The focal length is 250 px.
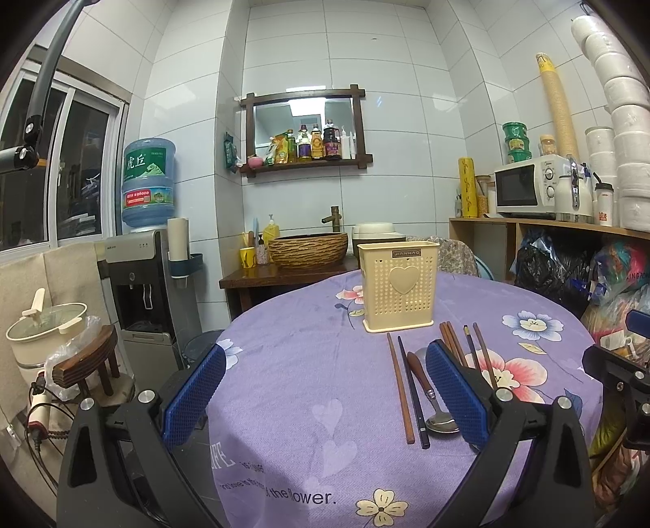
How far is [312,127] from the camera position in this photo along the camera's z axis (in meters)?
1.319

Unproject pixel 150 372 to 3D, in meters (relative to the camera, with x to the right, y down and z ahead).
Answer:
(-0.791, 0.451, 0.859)

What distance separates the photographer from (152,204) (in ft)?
2.673

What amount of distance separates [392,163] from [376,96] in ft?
1.567

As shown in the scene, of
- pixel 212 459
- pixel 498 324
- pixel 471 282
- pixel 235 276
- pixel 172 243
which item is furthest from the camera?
pixel 235 276

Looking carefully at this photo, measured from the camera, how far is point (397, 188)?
141.5 cm

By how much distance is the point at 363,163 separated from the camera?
1343 mm

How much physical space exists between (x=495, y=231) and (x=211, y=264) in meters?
1.538

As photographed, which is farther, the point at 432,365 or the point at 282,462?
the point at 282,462

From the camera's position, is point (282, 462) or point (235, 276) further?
point (235, 276)

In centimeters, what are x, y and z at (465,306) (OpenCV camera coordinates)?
(31.8, 7.8, 50.0)

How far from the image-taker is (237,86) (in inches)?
45.78

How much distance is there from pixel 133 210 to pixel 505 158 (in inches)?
72.69

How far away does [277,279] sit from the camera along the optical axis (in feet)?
3.368

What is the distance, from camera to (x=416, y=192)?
1.422m

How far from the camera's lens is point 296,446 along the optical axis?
199mm

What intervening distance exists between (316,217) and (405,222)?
54.1cm
